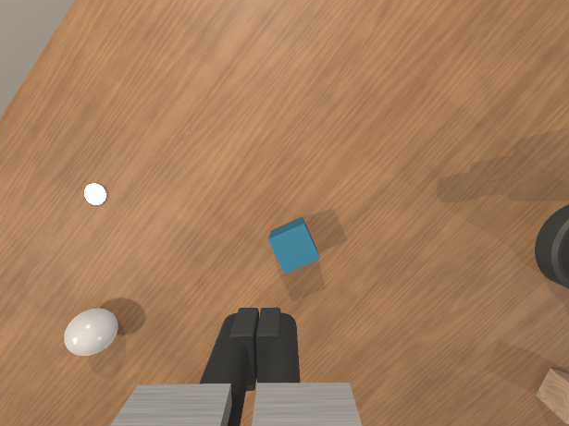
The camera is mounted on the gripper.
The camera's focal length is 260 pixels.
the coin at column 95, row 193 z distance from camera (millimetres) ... 260
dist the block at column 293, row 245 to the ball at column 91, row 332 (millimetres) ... 206
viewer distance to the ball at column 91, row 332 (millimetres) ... 247
